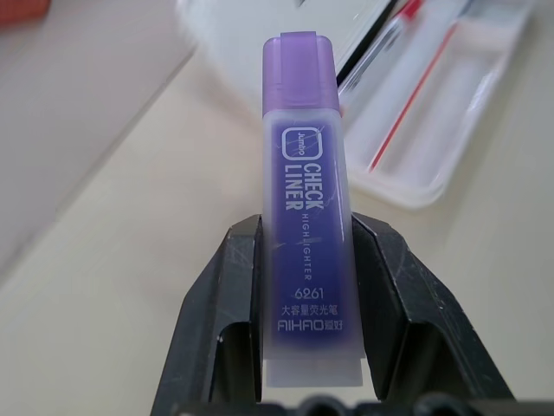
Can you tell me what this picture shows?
A capped purple highlighter is held between two black gripper fingers, with a white tray holding thin items blurred on a pale surface behind it.
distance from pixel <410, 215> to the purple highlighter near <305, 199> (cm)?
12.0 cm
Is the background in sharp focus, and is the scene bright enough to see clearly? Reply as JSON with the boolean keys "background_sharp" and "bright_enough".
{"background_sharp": false, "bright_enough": true}
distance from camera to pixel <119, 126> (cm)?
25.9 cm
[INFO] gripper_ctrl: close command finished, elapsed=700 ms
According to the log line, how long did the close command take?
The close command took 700 ms.
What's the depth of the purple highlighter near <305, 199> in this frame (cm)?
8.8 cm
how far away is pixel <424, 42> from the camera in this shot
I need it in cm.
23.8 cm
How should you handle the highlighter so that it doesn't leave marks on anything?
Keep its cap on and grip it gently by the body.
